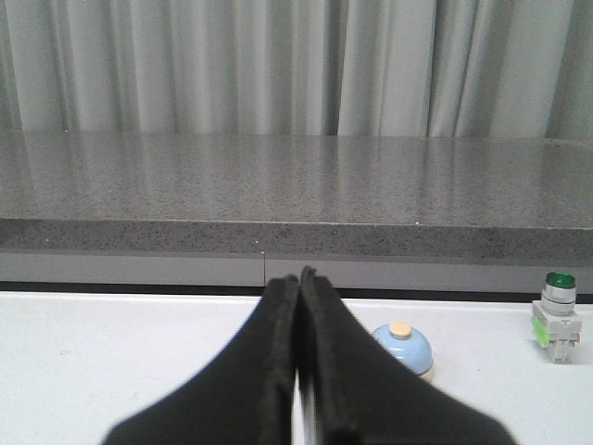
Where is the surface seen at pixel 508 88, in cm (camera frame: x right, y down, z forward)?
(50.8, -27.3, 110.3)

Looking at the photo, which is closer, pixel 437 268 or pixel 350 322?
pixel 350 322

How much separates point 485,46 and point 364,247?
736 mm

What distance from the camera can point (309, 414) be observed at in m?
0.089

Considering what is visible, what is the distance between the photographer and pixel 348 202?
0.596 m

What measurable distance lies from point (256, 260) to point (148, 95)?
2.370 ft

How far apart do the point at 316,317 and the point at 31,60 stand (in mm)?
1224

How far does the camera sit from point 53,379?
40.6 centimetres

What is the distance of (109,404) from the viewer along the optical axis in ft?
1.236

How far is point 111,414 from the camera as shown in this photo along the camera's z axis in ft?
1.203

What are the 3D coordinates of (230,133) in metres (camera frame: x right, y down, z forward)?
(-0.170, -0.175, 1.152)

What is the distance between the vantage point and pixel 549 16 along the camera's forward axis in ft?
3.368

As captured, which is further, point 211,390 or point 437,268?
point 437,268

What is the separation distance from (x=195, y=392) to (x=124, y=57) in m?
1.179

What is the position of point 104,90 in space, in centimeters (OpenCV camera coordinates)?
(-47.4, -27.4, 112.5)

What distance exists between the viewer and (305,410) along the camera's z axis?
0.097 m

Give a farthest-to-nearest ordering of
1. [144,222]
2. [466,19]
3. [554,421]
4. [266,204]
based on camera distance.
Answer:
1. [466,19]
2. [266,204]
3. [144,222]
4. [554,421]

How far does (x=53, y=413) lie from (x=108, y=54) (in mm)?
948

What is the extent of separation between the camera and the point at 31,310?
20.40 inches

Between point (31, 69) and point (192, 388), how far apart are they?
1236mm

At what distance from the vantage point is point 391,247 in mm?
523

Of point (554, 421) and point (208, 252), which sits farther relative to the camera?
point (208, 252)

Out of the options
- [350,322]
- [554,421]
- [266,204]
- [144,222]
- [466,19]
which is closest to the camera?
[350,322]
